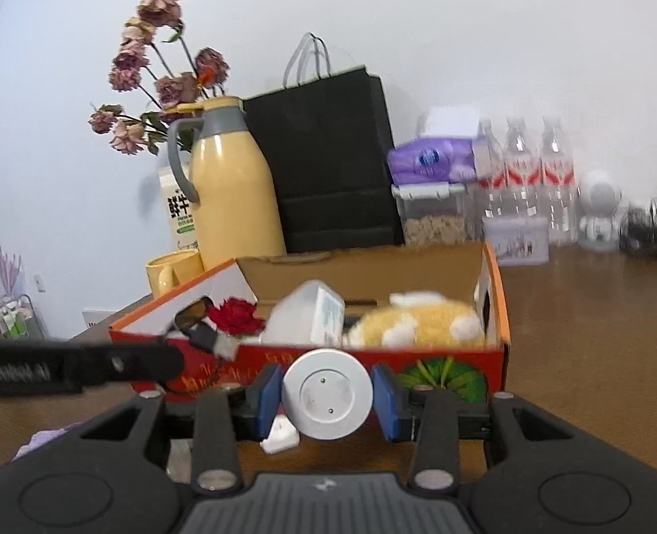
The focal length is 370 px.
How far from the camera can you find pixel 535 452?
0.056m

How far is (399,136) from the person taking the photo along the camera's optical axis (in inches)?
25.39

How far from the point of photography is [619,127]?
47.9 cm

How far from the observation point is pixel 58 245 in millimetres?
1167

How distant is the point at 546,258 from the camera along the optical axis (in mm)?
492

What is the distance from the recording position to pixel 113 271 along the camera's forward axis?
3.503 feet

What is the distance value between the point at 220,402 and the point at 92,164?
120.1cm

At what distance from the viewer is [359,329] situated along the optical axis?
10.14 inches

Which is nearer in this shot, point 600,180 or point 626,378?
point 626,378

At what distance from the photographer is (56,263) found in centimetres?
120.6

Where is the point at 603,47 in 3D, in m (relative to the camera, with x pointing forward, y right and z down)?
(0.441, 0.499, -0.408)

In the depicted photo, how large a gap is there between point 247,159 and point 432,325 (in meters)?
0.399

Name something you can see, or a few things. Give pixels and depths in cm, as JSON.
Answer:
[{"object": "white round can", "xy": [329, 395], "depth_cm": 12.2}]

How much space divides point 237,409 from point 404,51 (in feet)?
2.235

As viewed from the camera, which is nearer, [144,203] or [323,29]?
[323,29]

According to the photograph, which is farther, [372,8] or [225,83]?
[225,83]

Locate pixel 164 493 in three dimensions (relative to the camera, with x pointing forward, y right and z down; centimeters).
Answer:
(4.7, -2.7, 3.6)

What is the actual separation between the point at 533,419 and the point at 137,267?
3.696 ft
